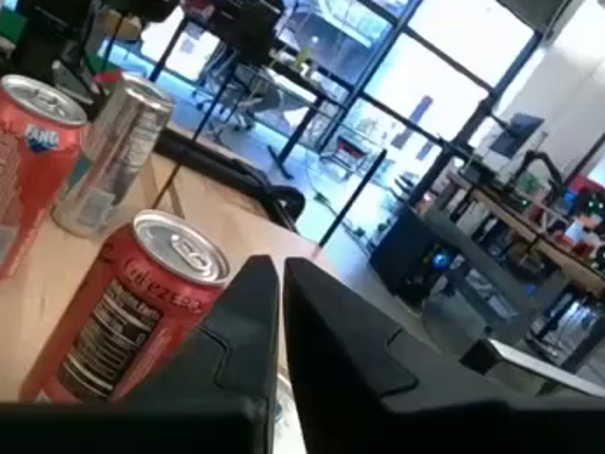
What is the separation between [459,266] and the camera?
3.92m

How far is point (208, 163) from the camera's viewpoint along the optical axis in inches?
29.40

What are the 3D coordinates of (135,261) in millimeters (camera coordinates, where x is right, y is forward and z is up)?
(-75, 247, -15)

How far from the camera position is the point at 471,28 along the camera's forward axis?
4.82m

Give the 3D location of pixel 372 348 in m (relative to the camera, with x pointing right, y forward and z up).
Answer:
(0.008, 0.072, -0.015)

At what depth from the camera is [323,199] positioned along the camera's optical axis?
14.047 feet

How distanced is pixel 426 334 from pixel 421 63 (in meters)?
2.50

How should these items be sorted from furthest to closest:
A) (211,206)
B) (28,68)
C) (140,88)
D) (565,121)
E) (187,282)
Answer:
1. (565,121)
2. (28,68)
3. (211,206)
4. (140,88)
5. (187,282)

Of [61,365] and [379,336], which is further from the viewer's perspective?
[61,365]

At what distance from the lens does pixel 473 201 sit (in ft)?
12.66

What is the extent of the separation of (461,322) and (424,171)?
4.550 ft

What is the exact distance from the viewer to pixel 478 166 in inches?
164.42

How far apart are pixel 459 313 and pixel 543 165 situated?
1.11m

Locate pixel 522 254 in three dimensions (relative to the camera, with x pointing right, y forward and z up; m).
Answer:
(1.312, 3.613, -0.157)

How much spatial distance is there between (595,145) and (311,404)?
4691 mm

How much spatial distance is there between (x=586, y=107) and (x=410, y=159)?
1.33 meters

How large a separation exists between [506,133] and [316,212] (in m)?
1.80

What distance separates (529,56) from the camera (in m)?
4.88

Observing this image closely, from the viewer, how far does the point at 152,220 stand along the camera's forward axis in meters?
0.27

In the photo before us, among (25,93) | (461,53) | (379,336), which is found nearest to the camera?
(379,336)

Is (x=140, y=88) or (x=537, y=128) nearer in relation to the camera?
(x=140, y=88)

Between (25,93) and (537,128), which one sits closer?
(25,93)

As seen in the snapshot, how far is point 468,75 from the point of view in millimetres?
4908
